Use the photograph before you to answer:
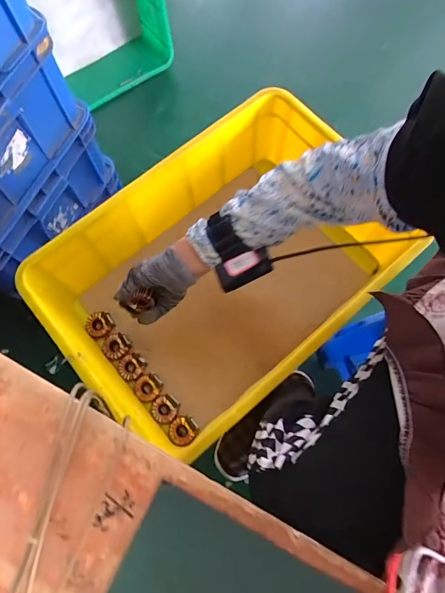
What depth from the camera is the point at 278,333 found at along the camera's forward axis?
0.771 metres

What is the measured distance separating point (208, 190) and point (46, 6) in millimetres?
886

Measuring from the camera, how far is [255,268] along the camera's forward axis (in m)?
0.451

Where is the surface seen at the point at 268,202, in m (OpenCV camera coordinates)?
(0.053, -0.107, 0.431)

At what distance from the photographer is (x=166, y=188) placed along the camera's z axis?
700mm

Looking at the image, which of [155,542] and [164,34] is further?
[164,34]

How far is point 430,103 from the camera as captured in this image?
0.898 ft

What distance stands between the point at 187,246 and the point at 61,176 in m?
0.460

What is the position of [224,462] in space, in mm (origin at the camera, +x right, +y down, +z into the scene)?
(4, 295, 679)

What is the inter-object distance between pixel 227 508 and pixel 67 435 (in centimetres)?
13.6

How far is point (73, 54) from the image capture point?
4.308 ft

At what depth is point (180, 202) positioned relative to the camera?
77.8cm

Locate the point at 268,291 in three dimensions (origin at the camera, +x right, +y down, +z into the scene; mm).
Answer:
(90, -10, 735)

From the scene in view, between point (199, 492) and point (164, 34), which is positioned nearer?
point (199, 492)

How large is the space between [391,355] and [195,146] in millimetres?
484

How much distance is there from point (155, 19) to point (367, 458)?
53.20 inches

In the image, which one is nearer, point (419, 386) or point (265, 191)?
point (419, 386)

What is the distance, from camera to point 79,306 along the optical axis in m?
0.772

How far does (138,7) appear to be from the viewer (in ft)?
3.846

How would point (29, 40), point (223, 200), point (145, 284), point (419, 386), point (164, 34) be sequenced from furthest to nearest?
point (164, 34)
point (223, 200)
point (29, 40)
point (145, 284)
point (419, 386)

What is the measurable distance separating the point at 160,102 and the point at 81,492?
1208 millimetres

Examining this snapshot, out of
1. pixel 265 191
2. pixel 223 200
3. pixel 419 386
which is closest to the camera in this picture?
pixel 419 386

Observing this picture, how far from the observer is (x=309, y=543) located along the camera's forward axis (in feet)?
0.912
